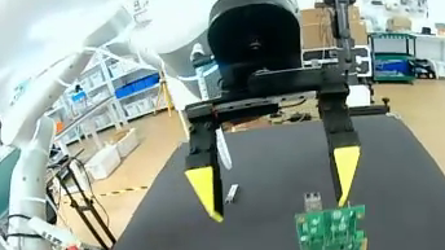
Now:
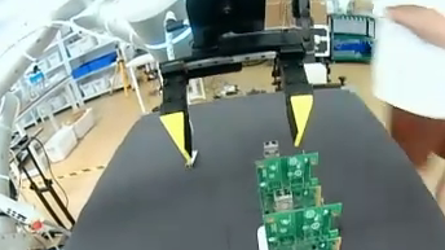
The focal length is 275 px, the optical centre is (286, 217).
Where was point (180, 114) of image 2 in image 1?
[208, 169]
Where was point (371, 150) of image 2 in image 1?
[419, 186]
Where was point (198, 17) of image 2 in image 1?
[224, 53]
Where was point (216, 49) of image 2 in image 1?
[247, 91]
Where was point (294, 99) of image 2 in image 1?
[337, 151]
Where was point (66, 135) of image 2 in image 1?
[109, 154]
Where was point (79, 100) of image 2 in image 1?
[123, 119]
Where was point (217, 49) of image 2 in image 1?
[249, 91]
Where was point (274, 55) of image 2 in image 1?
[315, 94]
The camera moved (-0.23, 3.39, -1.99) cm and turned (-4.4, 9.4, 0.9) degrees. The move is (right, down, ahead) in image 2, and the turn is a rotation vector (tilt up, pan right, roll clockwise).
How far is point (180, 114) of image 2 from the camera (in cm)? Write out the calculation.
In image 1: (208, 169)
Lens distortion: too large to triangulate
Estimated depth ~ 19.8 cm
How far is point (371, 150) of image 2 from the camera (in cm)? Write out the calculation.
In image 1: (419, 186)
Lens distortion: too large to triangulate
Estimated depth ~ 51.9 cm
